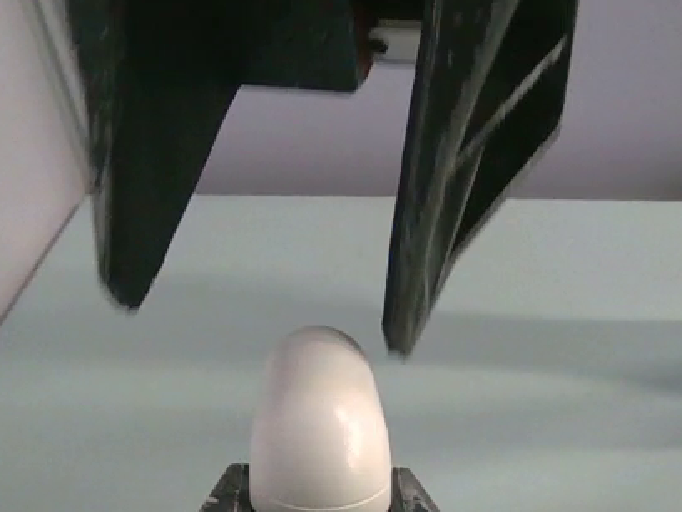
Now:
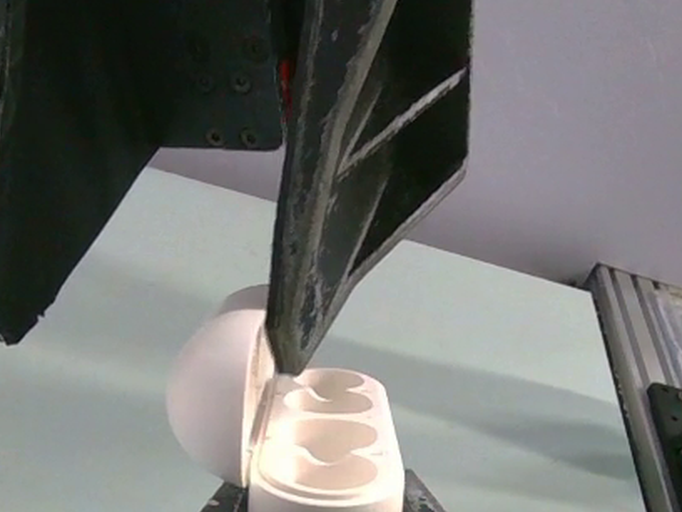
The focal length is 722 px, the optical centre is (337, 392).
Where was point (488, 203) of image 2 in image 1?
[608, 133]
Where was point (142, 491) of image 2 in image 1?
hidden
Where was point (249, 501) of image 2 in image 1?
on the gripper
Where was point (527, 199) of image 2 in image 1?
[651, 118]
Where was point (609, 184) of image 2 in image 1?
out of view
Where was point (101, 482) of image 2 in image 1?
hidden
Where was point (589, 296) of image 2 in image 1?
out of view
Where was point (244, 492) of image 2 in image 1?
on the gripper
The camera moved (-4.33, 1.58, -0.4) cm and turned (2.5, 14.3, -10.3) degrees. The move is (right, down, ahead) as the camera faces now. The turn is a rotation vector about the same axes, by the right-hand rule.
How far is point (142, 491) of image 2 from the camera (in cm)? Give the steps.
Match in image 1: hidden, so can't triangulate
Depth ≈ 49.0 cm
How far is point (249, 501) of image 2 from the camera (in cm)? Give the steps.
Match in image 1: it moves with the camera, so can't triangulate
Depth ≈ 11.9 cm
